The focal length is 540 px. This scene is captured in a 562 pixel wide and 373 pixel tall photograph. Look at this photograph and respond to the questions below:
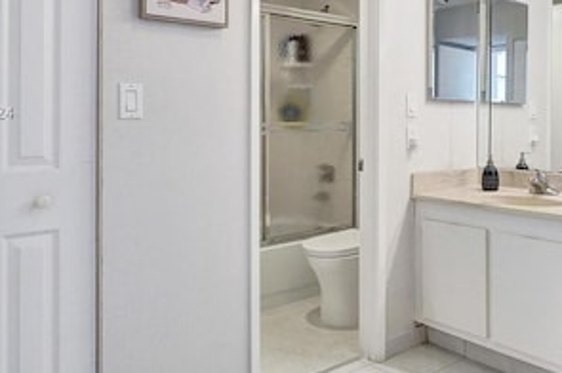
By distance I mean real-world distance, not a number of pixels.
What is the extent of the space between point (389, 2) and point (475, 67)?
2.33 ft

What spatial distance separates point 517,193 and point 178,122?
174 centimetres

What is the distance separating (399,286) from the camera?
2.70 m

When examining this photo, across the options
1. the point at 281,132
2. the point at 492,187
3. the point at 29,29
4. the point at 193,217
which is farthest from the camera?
the point at 281,132

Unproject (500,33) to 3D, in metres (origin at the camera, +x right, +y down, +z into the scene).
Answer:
(1.22, -0.85, 2.77)

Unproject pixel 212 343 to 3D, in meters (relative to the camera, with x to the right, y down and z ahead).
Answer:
(-0.22, 0.56, 2.14)

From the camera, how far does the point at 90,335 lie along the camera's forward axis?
194 centimetres

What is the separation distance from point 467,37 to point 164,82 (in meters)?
1.70

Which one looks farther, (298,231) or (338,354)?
(298,231)

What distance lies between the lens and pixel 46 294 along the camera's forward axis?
6.11 feet

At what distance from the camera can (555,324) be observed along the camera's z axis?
208cm

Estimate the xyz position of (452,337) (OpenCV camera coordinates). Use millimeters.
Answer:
(871, 748, 2703)

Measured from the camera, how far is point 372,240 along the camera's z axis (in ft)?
8.57

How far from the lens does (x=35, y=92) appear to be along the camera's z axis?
1762 millimetres

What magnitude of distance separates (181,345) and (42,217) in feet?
2.11

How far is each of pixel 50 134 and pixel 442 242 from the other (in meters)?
1.70

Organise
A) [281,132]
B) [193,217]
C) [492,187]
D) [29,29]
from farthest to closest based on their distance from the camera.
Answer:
[281,132] → [492,187] → [193,217] → [29,29]

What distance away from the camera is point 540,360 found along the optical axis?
216 centimetres

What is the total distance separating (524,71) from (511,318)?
1318mm

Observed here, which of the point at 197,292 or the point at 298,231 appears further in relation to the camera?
the point at 298,231

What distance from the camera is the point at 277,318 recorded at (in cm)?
337

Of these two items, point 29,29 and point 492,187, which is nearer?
point 29,29

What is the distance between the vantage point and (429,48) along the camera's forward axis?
8.61 ft
